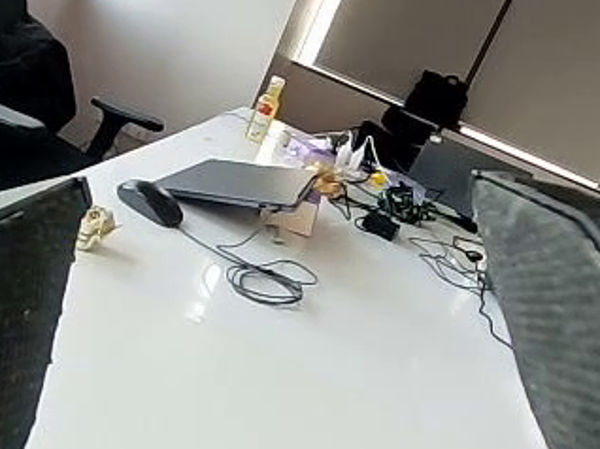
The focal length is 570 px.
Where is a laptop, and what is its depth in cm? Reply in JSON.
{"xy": [229, 182], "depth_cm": 95.4}
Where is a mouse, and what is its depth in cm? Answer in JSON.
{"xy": [144, 199], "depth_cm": 78.1}
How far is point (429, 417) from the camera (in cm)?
59.2
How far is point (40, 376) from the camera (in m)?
0.08
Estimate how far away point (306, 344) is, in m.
0.63
